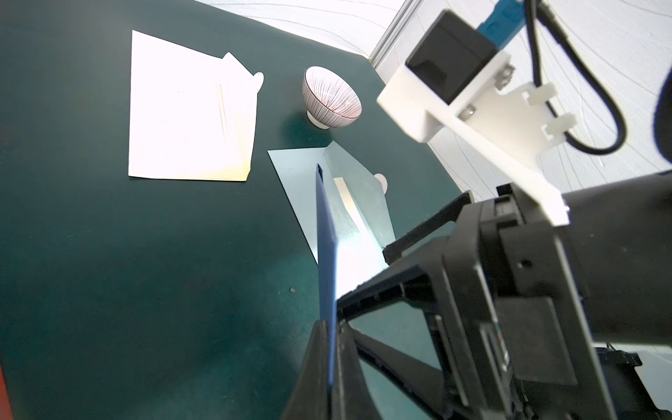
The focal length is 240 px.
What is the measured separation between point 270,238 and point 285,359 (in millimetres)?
112

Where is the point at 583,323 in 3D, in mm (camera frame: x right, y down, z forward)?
(74, 33, 69)

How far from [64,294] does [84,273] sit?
0.051ft

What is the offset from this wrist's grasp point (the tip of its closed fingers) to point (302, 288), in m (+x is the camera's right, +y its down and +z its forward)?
(-0.033, 0.037, 0.159)

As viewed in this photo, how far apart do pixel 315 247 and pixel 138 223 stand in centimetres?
17.5

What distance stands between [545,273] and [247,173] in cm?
28.0

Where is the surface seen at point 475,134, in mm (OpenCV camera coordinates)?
(58, -26, 96)

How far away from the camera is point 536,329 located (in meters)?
0.075

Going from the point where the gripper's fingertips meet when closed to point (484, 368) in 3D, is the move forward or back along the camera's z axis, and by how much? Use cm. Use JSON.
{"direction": "back", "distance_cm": 2.1}

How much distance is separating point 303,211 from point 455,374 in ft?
0.804

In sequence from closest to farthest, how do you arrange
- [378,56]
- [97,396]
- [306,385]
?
[306,385] < [97,396] < [378,56]

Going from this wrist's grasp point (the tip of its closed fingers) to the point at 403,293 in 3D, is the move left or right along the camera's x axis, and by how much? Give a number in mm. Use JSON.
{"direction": "right", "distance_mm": 29}

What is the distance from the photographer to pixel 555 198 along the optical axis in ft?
0.278

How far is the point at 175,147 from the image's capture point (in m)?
0.259

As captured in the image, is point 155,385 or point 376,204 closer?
point 155,385

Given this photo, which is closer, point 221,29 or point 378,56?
point 221,29

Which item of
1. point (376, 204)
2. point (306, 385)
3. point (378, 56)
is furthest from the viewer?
point (378, 56)

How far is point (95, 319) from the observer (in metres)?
0.166

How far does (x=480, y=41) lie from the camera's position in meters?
0.094

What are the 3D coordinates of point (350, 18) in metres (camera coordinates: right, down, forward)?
(0.049, -0.451, 0.618)

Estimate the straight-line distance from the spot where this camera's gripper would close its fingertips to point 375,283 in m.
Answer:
0.029

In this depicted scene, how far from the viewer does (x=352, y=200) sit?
36.8cm

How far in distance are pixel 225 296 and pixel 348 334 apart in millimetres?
170

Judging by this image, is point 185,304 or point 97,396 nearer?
point 97,396

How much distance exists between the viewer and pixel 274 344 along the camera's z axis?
0.707 feet

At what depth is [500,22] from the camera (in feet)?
0.322

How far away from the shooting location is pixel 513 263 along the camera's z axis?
0.080 meters
